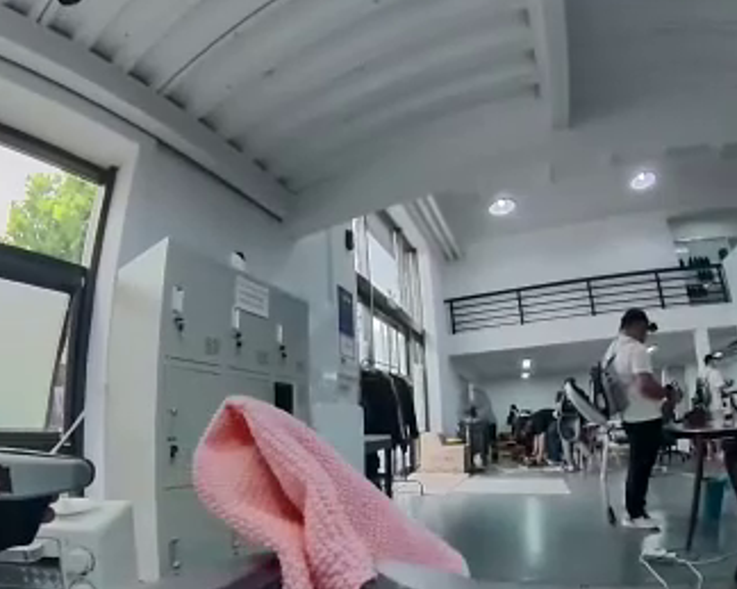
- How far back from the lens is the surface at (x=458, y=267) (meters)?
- ~7.38 m
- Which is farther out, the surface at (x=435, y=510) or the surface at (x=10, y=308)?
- the surface at (x=435, y=510)
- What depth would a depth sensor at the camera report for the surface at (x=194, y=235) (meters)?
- ~1.81 m
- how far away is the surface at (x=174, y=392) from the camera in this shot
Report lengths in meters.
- ~0.99 m
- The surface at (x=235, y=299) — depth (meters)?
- ~1.38 m
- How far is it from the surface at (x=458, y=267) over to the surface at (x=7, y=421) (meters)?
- ~7.38 m
